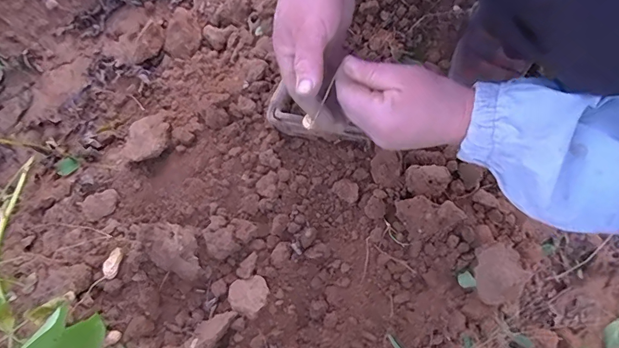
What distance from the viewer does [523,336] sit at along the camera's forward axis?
55.1cm

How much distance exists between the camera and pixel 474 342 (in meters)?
0.497

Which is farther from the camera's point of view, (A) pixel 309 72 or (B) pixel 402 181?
(B) pixel 402 181

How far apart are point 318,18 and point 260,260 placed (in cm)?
32.5

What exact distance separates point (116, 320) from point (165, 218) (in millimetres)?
131

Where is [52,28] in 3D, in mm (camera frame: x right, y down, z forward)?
(-395, -224, 634)

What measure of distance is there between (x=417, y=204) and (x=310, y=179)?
0.138m

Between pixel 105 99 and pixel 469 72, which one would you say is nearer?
pixel 469 72

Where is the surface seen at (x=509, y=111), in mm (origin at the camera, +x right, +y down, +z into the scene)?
(144, -45, 296)

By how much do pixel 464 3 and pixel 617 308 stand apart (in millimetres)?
468

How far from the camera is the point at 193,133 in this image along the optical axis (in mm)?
546

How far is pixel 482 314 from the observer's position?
50.0 cm

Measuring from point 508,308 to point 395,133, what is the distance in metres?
0.351

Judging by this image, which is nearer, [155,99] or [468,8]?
[468,8]

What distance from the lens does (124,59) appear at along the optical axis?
2.109ft

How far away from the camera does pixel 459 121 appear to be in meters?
0.313

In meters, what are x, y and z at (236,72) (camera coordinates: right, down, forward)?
(-0.103, -0.144, 0.582)

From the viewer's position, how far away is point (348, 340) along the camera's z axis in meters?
0.516

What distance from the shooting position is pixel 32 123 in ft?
2.062

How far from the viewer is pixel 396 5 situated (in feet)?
1.746

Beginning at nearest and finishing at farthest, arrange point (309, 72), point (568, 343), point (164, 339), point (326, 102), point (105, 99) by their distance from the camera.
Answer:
point (309, 72) → point (326, 102) → point (164, 339) → point (568, 343) → point (105, 99)

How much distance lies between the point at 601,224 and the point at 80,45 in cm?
71.6

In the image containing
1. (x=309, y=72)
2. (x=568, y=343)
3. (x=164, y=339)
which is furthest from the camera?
(x=568, y=343)
